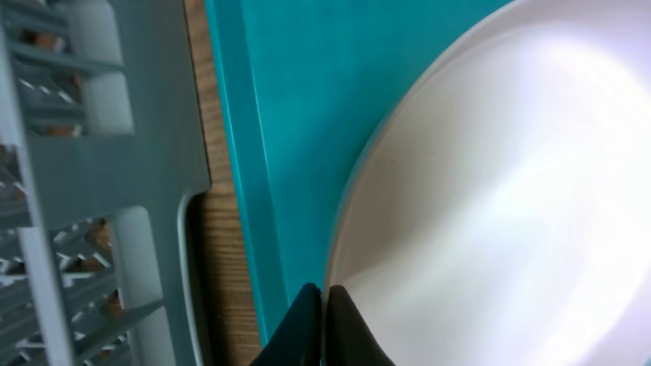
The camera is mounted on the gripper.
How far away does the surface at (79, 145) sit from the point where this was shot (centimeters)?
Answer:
13.4 cm
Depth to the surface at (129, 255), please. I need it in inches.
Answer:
6.4 in
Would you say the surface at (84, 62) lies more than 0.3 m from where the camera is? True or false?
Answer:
False
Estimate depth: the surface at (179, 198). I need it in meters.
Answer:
0.190 m
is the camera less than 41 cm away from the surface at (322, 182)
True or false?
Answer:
True
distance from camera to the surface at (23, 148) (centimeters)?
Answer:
11.4 cm
